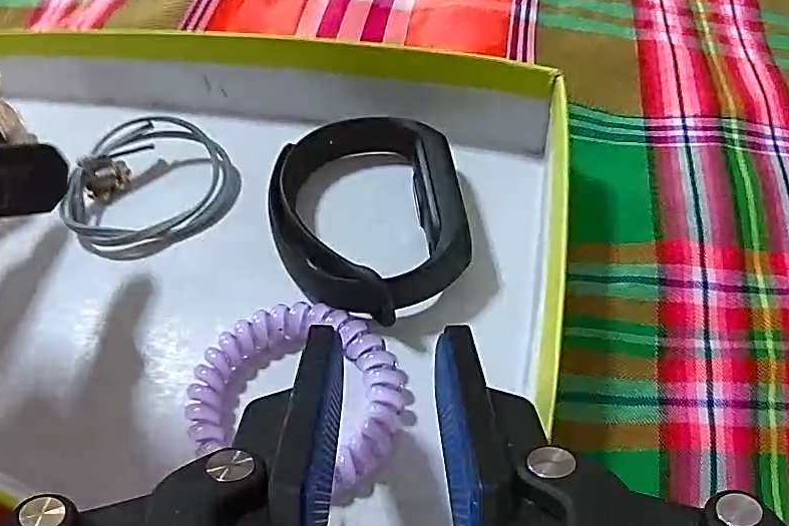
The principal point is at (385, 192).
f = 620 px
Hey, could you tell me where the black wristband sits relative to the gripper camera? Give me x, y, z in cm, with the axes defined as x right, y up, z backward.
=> (-1.2, -2.2, -15.5)
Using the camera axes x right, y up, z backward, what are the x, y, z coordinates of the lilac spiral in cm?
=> (-2.7, -3.5, -15.7)
